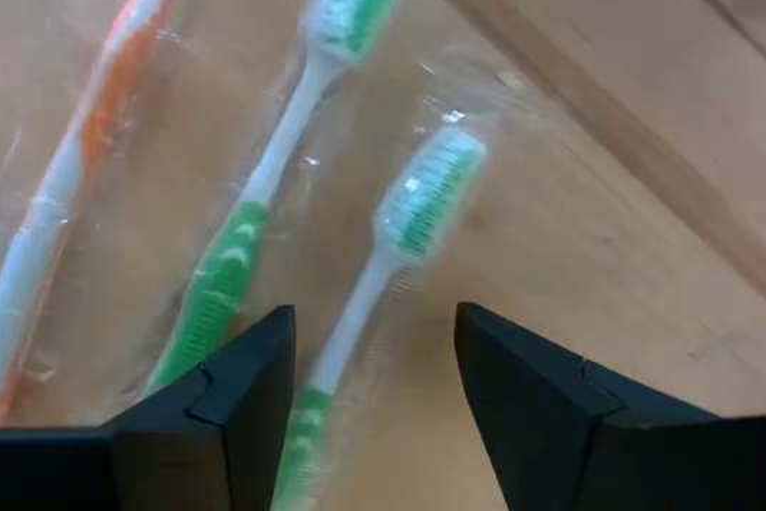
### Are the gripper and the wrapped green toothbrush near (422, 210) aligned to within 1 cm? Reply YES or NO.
NO

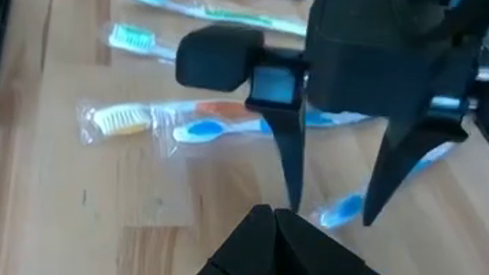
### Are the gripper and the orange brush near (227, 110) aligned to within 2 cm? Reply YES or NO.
NO

